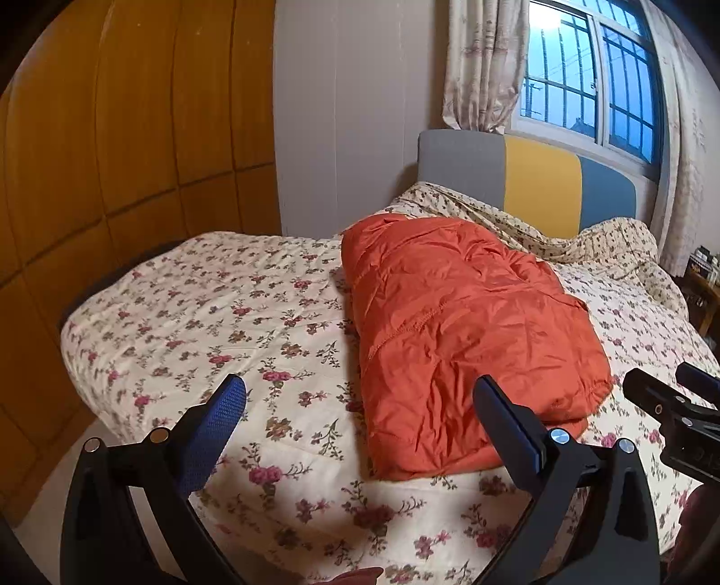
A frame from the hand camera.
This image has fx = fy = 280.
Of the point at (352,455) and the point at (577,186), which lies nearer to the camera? point at (352,455)
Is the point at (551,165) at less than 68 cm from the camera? No.
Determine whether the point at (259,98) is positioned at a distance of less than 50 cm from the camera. No.
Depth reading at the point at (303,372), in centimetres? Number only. 30
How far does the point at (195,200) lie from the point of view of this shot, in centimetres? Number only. 109
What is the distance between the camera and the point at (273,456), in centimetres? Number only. 21
